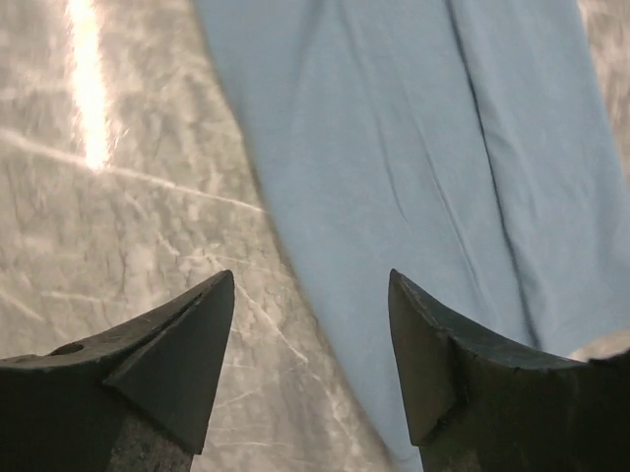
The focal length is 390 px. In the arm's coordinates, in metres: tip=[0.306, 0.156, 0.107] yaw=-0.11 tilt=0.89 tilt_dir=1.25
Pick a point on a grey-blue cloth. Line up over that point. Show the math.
Grey-blue cloth: pixel (429, 137)
Where the gripper would land: (277, 261)
Error right in the picture ≈ 0.104 m
Error up in the picture ≈ 0.083 m
Picture right, in the arm's axes = (cos(yaw), sin(yaw)) = (cos(-0.11), sin(-0.11)) = (0.994, -0.110)
Picture up, in the arm's axes = (-sin(yaw), cos(yaw)) = (0.110, 0.994)
Move = error right × picture right + error up × picture up = 0.104 × (0.994, -0.110) + 0.083 × (0.110, 0.994) = (0.113, 0.071) m
Target = tip + move = (0.306, 0.156) + (0.113, 0.071) = (0.419, 0.227) m
Distance to move = √(0.113² + 0.071²) = 0.133 m
Lined up already (within 0.02 m)? 0.133 ≥ 0.02, so no
